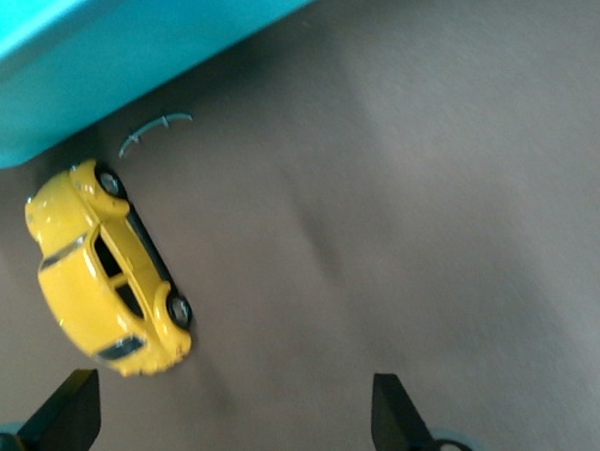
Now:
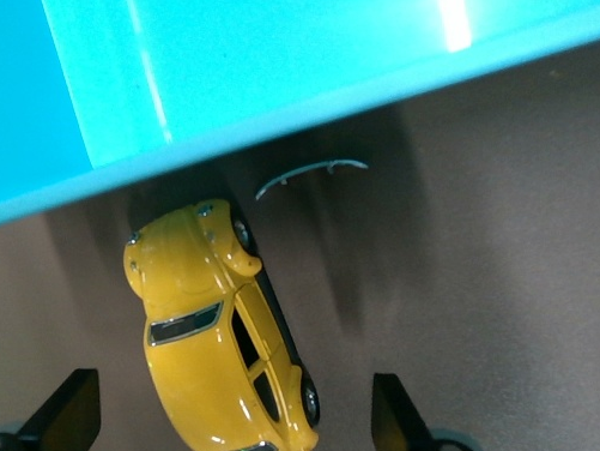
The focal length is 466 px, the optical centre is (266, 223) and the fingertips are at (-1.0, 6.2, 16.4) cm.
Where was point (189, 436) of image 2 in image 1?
[77, 336]
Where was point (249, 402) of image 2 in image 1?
[112, 303]
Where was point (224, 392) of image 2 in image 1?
[93, 298]
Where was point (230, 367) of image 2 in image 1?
[94, 278]
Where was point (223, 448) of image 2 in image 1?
[102, 342]
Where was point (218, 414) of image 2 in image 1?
[92, 316]
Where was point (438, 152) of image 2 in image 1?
[238, 98]
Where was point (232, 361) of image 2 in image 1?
[95, 273]
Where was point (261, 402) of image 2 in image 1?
[124, 304]
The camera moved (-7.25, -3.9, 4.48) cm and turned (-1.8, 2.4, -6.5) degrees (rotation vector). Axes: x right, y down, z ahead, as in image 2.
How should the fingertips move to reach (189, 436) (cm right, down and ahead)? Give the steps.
In image 1: (77, 336)
Lens distortion: small
With the camera's turn undone = (77, 336) rotated by (1.8, -2.4, 6.5) degrees = (44, 299)
Disparity in x = 44 - 189 = -145 px
Pixels from centre = 44 - 266 = -222 px
Depth = (focal length × move right - pixels from centre × move ahead) / disparity = (466 × (-7.25) - (-222) × 4.48) / (-145) = (-3378.5 - (-994.56)) / (-145) = -2383.94 / (-145) = 16.4 cm
Right of the camera = (x - centre x) × depth / focal length = (189 - 266) × 16.4 / 466 = -2.7 cm
Down from the camera = (y - centre y) × depth / focal length = (436 - 223) × 16.4 / 466 = 7.5 cm
From the fingertips = (right, down, depth) - fingertips = (-2.7, 7.5, 16.4) - (-1.0, 6.2, 16.4) = (-1.7, 1.3, 0.0) cm
Between the fingers? maybe
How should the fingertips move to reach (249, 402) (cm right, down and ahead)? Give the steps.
In image 1: (112, 303)
Lens distortion: small
With the camera's turn undone = (112, 303) rotated by (1.8, -2.4, 6.5) degrees = (83, 270)
Disparity in x = 83 - 249 = -166 px
Pixels from centre = 83 - 266 = -183 px
Depth = (focal length × move right - pixels from centre × move ahead) / disparity = (466 × (-7.25) - (-183) × 4.48) / (-166) = (-3378.5 - (-819.84)) / (-166) = -2558.66 / (-166) = 15.4 cm
Right of the camera = (x - centre x) × depth / focal length = (249 - 266) × 15.4 / 466 = -0.6 cm
Down from the camera = (y - centre y) × depth / focal length = (402 - 223) × 15.4 / 466 = 5.9 cm
From the fingertips = (right, down, depth) - fingertips = (-0.6, 5.9, 15.4) - (-1.0, 6.2, 16.4) = (0.4, -0.3, -1.0) cm
Between the fingers? yes
